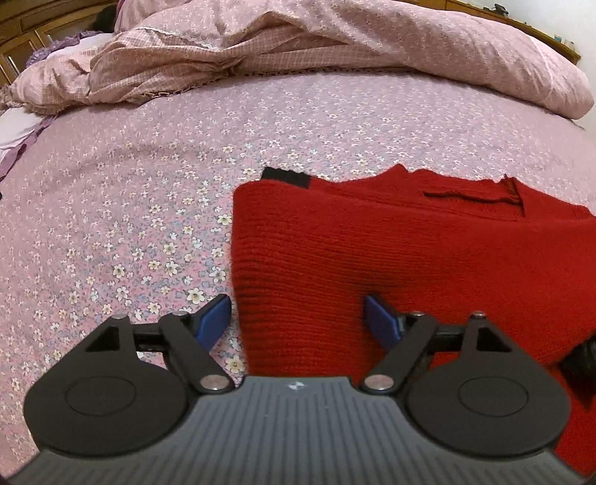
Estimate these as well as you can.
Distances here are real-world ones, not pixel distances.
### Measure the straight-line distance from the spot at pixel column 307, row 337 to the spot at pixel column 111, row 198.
~244 millimeters.

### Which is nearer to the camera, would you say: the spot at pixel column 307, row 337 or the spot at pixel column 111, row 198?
The spot at pixel column 307, row 337.

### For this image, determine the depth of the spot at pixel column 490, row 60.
~400 millimeters.

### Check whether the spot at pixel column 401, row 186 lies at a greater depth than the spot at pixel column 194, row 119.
No.

